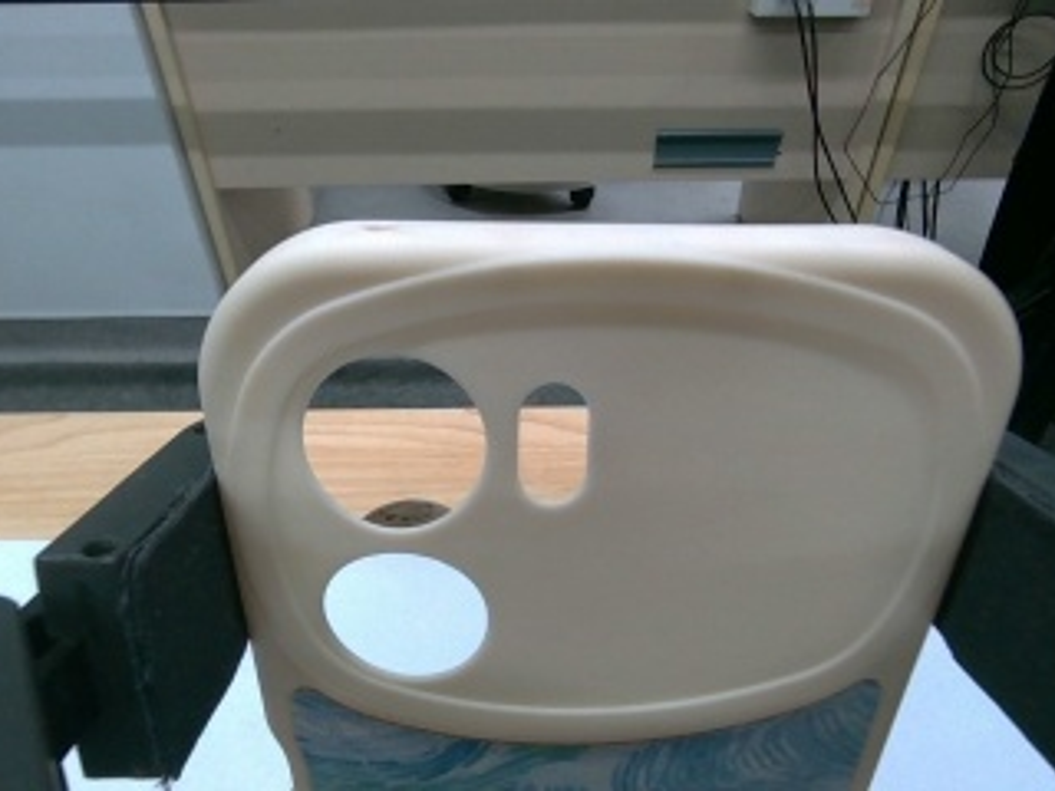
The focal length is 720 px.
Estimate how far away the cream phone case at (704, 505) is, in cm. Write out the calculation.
Real size ≈ 8.1 cm
Endpoints: (225, 505), (974, 505)
Apparent size = 974 - 225 = 749 px
Depth = focal length · real size / apparent size = 720 · 8.1 / 749 = 7.8 cm
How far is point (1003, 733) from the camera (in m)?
0.20
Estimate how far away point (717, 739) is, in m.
0.09
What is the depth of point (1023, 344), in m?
1.10
